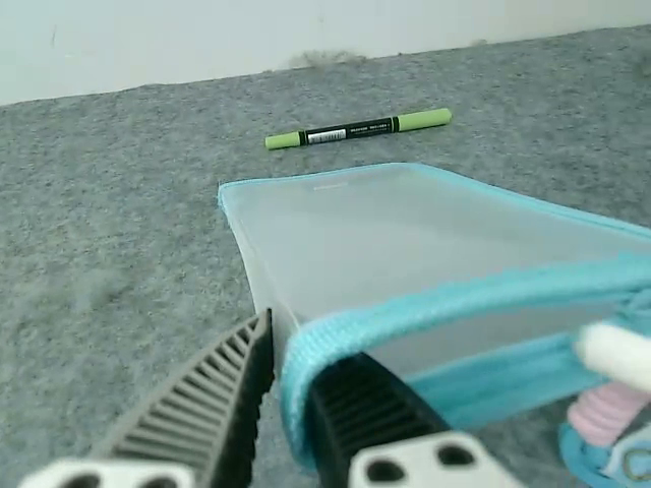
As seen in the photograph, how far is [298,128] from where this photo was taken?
358 mm

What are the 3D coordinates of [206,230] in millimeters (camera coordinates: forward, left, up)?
(287, 73, 10)

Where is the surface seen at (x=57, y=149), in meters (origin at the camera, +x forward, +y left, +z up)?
(0.357, 0.206, 0.074)

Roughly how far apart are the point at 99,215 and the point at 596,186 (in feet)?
1.06

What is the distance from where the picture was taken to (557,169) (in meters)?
0.31

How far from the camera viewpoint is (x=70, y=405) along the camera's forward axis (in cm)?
21.3

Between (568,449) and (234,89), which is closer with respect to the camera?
(568,449)

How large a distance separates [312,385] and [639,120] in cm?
36.0

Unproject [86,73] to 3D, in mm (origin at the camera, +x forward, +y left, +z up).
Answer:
(400, 206, 150)

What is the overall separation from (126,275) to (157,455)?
208 mm

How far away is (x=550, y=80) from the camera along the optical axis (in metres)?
0.39

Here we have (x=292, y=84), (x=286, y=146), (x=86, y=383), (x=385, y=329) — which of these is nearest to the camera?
(x=385, y=329)

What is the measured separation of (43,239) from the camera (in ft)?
0.95

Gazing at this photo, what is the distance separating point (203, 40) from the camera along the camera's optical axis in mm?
395

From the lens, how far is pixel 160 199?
309 millimetres

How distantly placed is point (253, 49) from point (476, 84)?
0.639 ft

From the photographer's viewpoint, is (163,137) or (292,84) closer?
(163,137)

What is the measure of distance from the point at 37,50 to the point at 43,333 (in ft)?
0.88

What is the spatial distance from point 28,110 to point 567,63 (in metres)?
0.47

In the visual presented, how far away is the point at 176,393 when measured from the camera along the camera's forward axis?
3.63 inches

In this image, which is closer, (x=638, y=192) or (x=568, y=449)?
(x=568, y=449)

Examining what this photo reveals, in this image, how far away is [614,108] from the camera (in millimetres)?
353

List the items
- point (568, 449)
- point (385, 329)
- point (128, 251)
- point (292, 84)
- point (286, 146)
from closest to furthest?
point (385, 329), point (568, 449), point (128, 251), point (286, 146), point (292, 84)
